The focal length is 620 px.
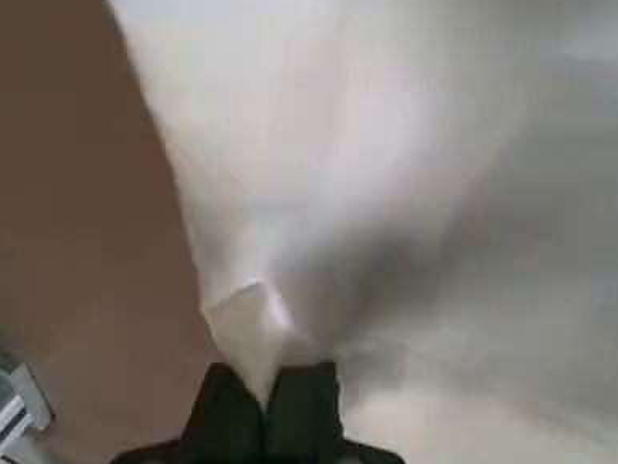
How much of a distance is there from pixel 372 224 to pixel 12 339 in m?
0.26

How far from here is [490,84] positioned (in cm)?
10.8

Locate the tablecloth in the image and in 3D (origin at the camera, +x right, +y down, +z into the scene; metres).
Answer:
[469,97], at (0.029, -0.024, 0.111)

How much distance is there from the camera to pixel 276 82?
126 mm

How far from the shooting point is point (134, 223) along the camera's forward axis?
177 mm

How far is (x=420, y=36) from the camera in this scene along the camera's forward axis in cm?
10.7

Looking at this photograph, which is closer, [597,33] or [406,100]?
[597,33]

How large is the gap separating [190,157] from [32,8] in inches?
1.84

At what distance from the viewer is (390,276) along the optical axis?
145 mm

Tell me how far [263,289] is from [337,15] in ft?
0.23

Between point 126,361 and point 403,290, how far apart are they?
0.512 ft

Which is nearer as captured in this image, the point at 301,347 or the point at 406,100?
the point at 406,100

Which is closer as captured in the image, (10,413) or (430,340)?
(430,340)

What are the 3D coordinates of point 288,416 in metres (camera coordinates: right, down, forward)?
(-0.004, 0.036, 0.124)

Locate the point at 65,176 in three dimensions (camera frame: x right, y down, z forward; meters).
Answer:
(-0.070, -0.016, 0.178)

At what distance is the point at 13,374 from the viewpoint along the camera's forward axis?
1.151 ft

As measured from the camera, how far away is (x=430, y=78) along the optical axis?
112 mm

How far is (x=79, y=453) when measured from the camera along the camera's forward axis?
43.8cm
